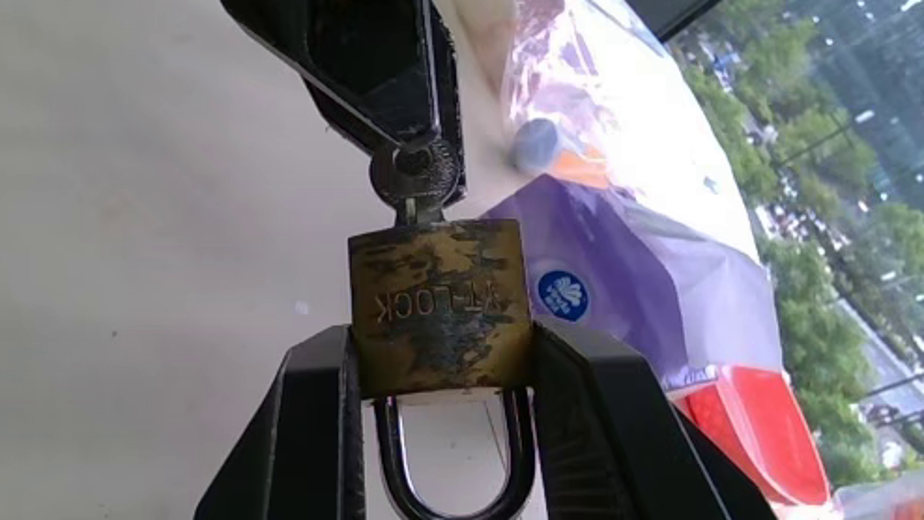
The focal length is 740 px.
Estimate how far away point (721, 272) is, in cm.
31.6
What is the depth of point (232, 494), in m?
0.068
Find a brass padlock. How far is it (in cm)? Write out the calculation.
Pixel: (438, 296)
Edge pixels: (351, 314), (527, 301)
Span in the image = √((527 − 351)² + (314 − 301)²) = 176 px
True span ≈ 2.3 cm
Distance from the camera = focal length × true span ÷ span in the image = 740 × 2.3 ÷ 176 = 9.7 cm
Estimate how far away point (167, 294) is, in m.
0.235
